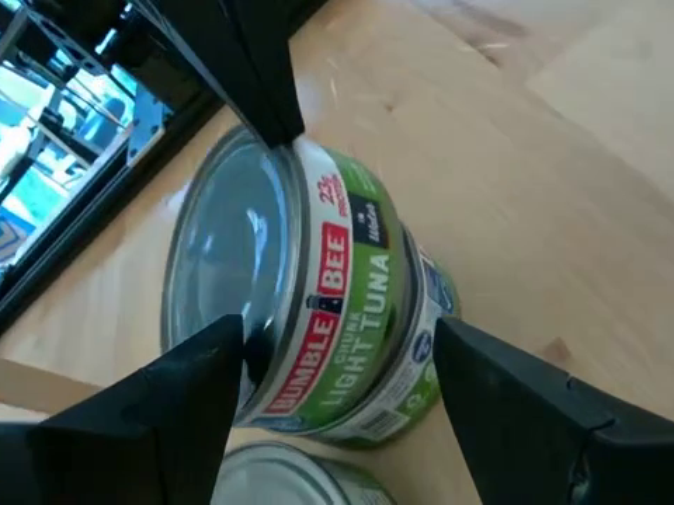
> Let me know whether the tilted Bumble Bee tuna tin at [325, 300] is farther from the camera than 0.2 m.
no
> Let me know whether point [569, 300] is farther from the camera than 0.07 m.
yes
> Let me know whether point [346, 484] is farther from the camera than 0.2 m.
no
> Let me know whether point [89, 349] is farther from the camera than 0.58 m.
no
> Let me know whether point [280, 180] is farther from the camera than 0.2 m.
no
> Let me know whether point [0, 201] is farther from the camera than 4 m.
no
